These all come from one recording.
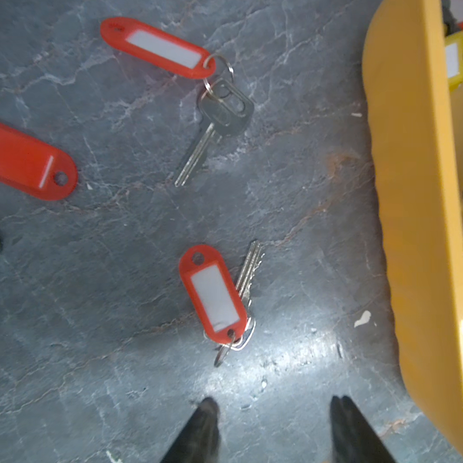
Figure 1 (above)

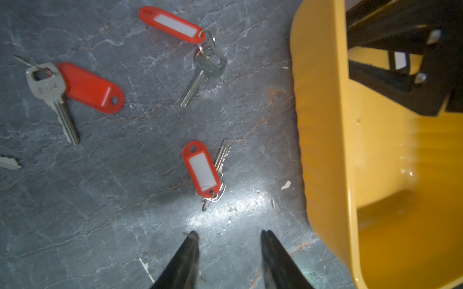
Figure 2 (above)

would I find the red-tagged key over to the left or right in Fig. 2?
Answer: left
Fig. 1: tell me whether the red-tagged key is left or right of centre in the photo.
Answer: left
